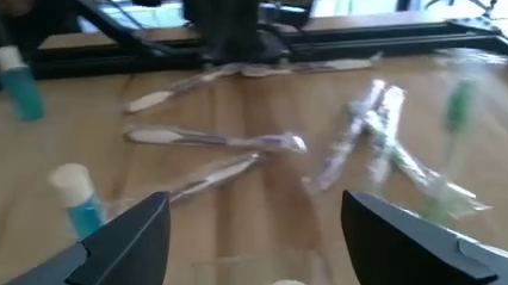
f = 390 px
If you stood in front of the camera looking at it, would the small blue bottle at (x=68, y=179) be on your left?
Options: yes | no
no

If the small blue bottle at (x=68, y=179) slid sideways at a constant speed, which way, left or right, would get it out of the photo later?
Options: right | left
right

